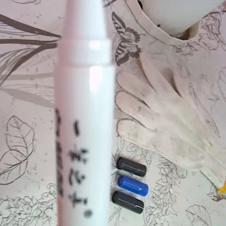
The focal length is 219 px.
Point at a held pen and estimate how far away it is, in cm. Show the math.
Position in the image: (84, 101)
Edges: (56, 120), (113, 120)
Span in pixels = 113 - 56 = 57 px
Real span ≈ 1.3 cm
Depth = focal length · real span / span in pixels = 219 · 1.3 / 57 = 5.0 cm
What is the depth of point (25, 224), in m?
0.197
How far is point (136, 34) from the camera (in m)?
0.349
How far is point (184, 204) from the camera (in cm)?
28.2
